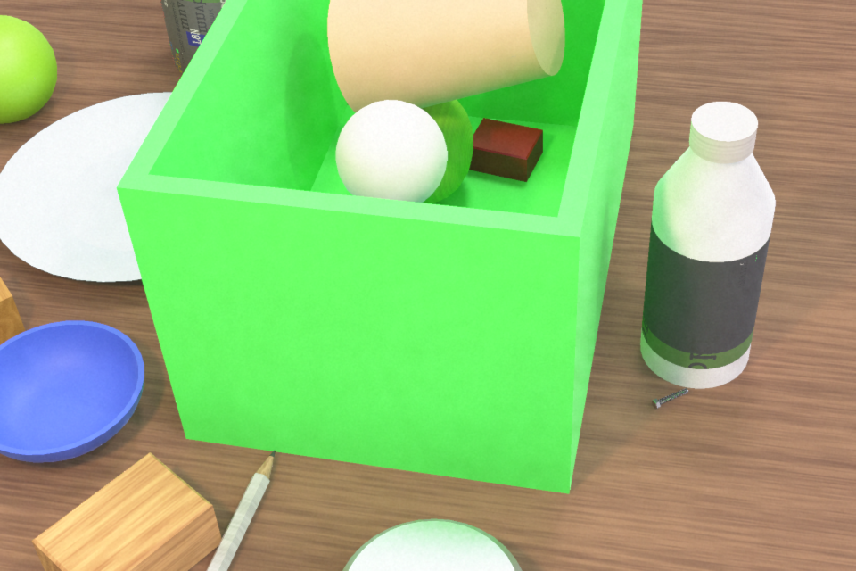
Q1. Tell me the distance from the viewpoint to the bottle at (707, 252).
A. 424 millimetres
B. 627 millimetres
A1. B.

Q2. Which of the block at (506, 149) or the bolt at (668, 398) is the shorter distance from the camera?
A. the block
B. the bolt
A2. B.

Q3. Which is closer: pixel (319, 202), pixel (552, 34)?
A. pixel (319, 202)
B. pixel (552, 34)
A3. A.

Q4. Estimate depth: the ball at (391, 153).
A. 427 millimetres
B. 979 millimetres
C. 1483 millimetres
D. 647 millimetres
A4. D.

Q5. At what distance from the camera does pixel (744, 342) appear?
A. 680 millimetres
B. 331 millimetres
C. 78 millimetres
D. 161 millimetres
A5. A.

